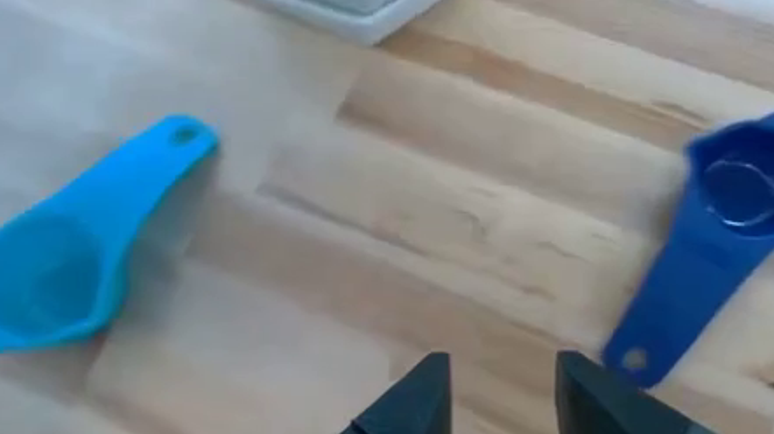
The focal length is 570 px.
Operator: Along the gripper's axis, how far is the dark blue cup at pixel (725, 224) ahead of the jaws, in millimeters? Tell me briefly.
Robot: The dark blue cup at pixel (725, 224) is 142 mm ahead.
Operator: Which way is the dark blue cup at pixel (725, 224) from the gripper, left or right? Tell me briefly.
Robot: Should be right.
